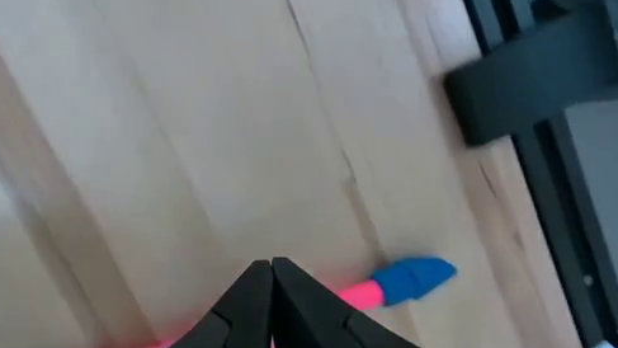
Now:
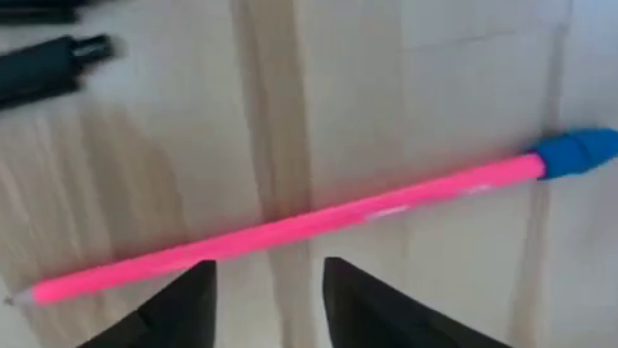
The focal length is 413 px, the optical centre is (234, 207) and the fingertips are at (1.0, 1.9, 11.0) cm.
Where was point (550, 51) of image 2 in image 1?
[349, 198]
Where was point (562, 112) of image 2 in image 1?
[382, 240]
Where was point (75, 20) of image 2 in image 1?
out of view
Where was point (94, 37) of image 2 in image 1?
out of view
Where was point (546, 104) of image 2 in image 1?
[364, 235]
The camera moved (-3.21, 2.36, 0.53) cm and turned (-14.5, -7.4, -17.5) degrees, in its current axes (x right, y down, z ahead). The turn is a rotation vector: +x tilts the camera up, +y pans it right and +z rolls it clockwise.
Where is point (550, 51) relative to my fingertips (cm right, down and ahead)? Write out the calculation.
In image 1: (349, 198)
Lens distortion: small
With the camera's turn undone = (349, 198) rotated by (14.5, 7.4, 17.5) degrees = (426, 136)
Disparity in x = 426 − 550 = -124 px
Pixels from centre = 426 − 234 = 192 px
Depth = (focal length × move right − pixels from centre × move ahead) / disparity = (413 × (-3.21) − 192 × 0.53) / (-124) = (-1325.73 − 101.76) / (-124) = -1427.49 / (-124) = 11.5 cm
Right of the camera = (x − centre x) × depth / focal length = (550 − 234) × 11.5 / 413 = 8.8 cm
Down from the camera = (y − centre y) × depth / focal length = (51 − 207) × 11.5 / 413 = -4.3 cm
Offset = (right, down, depth) − fingertips = (8.8, -4.3, 11.5) − (1.0, 1.9, 11.0) = (7.8, -6.2, 0.5) cm
Between the fingers? no
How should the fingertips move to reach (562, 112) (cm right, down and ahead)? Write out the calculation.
In image 1: (382, 240)
Lens distortion: small
With the camera's turn undone = (382, 240) rotated by (14.5, 7.4, 17.5) degrees = (443, 189)
Disparity in x = 443 − 562 = -119 px
Pixels from centre = 443 − 234 = 209 px
Depth = (focal length × move right − pixels from centre × move ahead) / disparity = (413 × (-3.21) − 209 × 0.53) / (-119) = (-1325.73 − 110.77) / (-119) = -1436.5 / (-119) = 12.1 cm
Right of the camera ≈ 9.8 cm
Down from the camera ≈ -2.8 cm
Offset = (right, down, depth) − fingertips = (9.8, -2.8, 12.1) − (1.0, 1.9, 11.0) = (8.8, -4.7, 1.1) cm
Between the fingers? no
